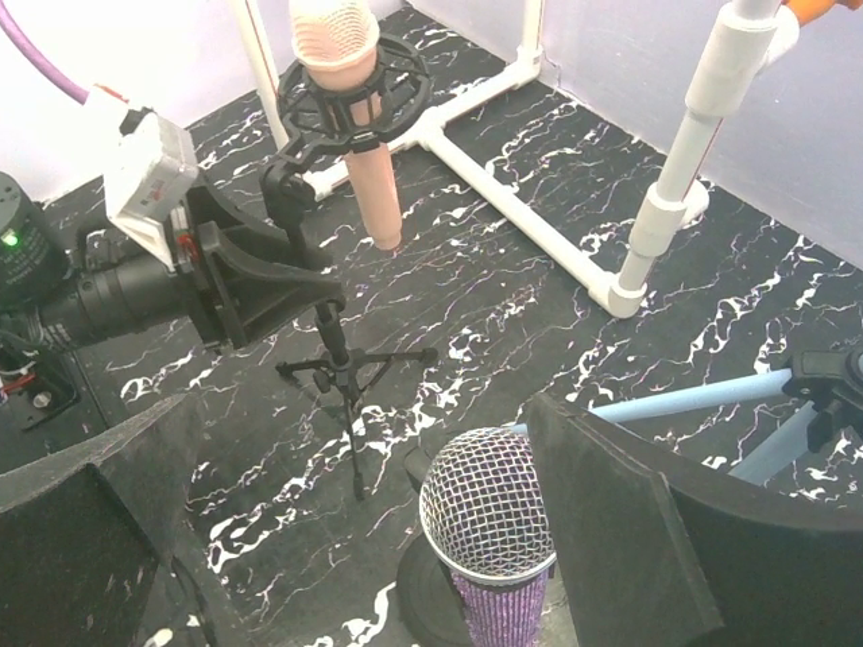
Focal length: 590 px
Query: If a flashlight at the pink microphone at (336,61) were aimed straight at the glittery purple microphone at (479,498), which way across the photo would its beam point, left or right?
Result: right
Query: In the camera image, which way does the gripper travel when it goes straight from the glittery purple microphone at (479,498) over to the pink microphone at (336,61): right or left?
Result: left
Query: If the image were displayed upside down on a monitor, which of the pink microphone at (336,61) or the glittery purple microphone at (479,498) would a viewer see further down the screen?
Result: the pink microphone
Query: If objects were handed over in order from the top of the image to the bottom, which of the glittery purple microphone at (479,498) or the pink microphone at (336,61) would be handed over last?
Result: the glittery purple microphone
